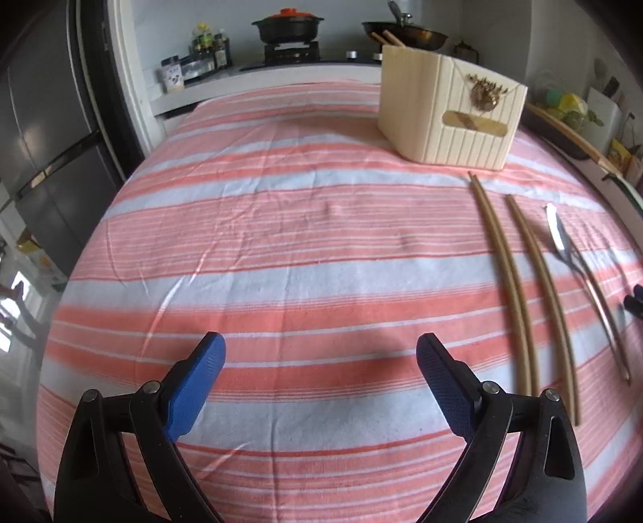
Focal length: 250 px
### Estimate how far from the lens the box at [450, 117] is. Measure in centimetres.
About 18.9 cm.

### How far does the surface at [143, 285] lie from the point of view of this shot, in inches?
About 5.7 in.

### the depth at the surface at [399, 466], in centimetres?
About 8.1 cm.

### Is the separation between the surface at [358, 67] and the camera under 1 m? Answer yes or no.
Yes.

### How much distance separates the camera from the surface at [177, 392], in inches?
About 2.6 in.

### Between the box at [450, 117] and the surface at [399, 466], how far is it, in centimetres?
About 27.8 cm.

